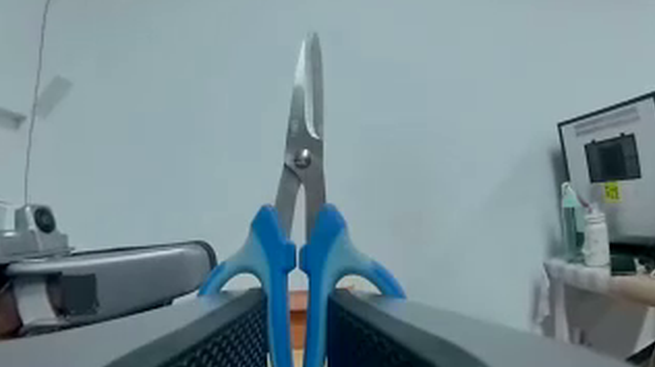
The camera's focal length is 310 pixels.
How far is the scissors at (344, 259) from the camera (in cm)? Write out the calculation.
Real size ≈ 5.5 cm
Endpoints: (252, 222), (395, 280)
Size in pixels = √((395 − 252)² + (280 − 222)²) = 154 px
Distance = focal length × real size ÷ size in pixels = 310 × 5.5 ÷ 154 = 11.1 cm
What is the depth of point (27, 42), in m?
1.01
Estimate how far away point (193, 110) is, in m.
1.13
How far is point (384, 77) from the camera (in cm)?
113.4
